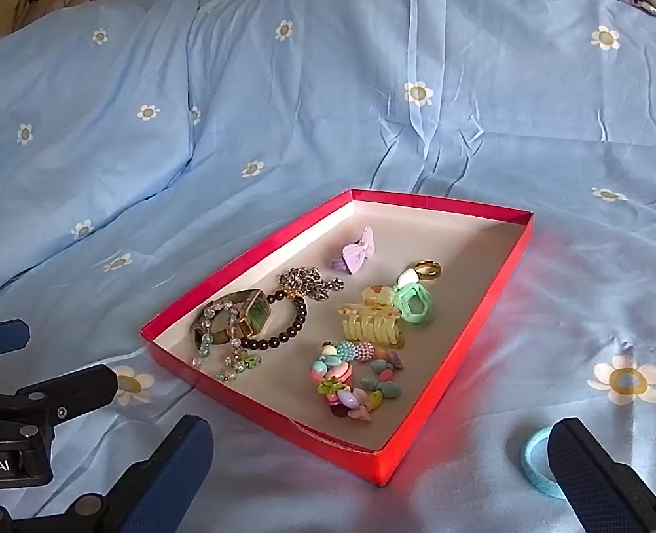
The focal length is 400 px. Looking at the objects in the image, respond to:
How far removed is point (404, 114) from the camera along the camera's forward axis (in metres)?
0.593

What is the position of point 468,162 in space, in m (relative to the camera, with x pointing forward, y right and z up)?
(0.544, 0.199, 0.153)

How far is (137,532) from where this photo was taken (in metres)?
0.061

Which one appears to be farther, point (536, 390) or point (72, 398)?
point (536, 390)

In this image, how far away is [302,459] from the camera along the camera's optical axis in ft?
0.605

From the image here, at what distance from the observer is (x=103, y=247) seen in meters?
0.594

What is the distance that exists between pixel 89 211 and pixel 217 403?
0.626 metres

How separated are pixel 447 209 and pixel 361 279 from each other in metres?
0.131

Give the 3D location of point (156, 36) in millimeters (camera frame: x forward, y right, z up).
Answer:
(847, -455, 591)

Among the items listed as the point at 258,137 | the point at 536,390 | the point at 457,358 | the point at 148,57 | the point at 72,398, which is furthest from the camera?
the point at 148,57

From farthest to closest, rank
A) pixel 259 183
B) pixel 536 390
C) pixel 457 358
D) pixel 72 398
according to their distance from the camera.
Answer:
pixel 259 183 → pixel 457 358 → pixel 536 390 → pixel 72 398

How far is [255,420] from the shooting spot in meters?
0.212

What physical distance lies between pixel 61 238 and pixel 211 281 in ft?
1.664

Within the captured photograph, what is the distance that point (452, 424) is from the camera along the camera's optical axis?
181 mm

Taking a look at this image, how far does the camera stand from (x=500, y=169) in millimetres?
504

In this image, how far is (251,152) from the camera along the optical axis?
0.767 metres

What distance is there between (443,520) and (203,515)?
10.8 cm

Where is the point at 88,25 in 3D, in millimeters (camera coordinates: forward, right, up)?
(757, -628, 622)

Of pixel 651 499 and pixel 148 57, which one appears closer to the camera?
pixel 651 499

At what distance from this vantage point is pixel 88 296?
1.450 ft

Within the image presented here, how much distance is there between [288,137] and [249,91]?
0.170m

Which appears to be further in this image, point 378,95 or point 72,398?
point 378,95

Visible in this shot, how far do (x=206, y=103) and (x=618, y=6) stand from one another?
848 millimetres
